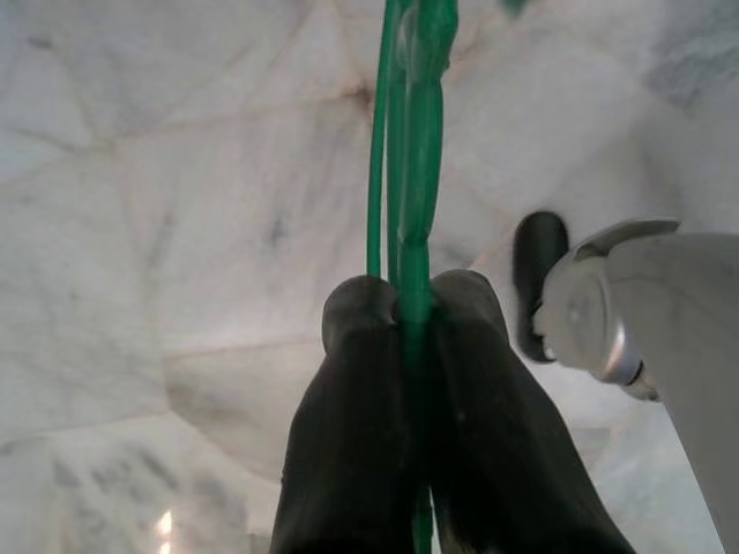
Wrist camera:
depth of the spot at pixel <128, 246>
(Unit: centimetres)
approx. 65.6 centimetres
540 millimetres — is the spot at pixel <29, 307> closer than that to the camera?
no
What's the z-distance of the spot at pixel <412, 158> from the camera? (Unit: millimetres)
approx. 72 millimetres
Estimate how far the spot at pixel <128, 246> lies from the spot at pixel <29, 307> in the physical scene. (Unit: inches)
approx. 7.4 inches
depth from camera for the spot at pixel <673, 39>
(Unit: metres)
approx. 0.555 metres
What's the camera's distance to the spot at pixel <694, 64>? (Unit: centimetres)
approx. 55.7 centimetres
